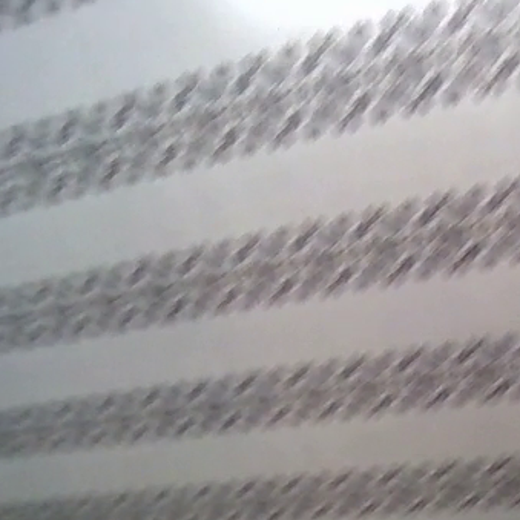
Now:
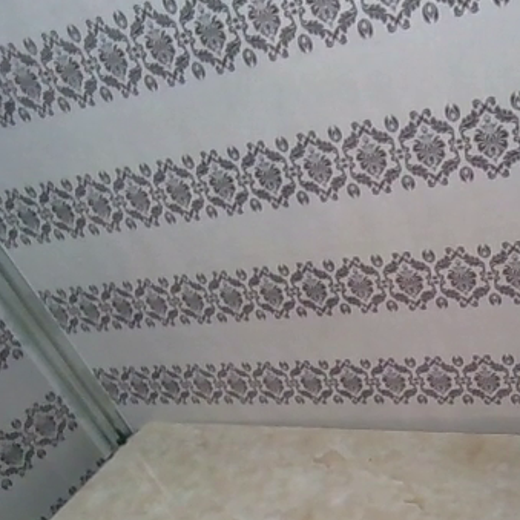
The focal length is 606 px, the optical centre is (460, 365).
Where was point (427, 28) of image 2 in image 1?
[358, 293]
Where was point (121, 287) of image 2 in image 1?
[58, 503]
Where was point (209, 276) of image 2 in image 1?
[151, 493]
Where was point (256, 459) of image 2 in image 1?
out of view
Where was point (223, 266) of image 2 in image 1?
[166, 483]
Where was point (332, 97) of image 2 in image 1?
[272, 345]
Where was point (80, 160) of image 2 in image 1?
[19, 393]
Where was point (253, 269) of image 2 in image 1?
[197, 486]
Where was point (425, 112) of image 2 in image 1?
[360, 358]
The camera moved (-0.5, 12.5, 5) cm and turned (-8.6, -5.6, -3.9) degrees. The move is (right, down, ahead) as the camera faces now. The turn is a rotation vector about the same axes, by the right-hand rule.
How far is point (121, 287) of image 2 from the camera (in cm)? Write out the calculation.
Same point in image 1: (58, 503)
Lens distortion: too large to triangulate
Estimated depth ≈ 77.2 cm
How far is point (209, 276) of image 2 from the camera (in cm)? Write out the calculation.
Same point in image 1: (151, 493)
Lens distortion: small
With the camera's turn undone = (151, 493) rotated by (8.6, 5.6, 3.9) degrees = (222, 379)
Disparity in y = 379 - 276 = 103 px
Pixels from centre = 379 - 365 = 14 px
Depth = (focal length · move down - pixels from centre · move ahead) / disparity = (606 · 12.5 - 14 · 5) / 103 = (7575 - 70) / 103 = 7505 / 103 = 72.9 cm
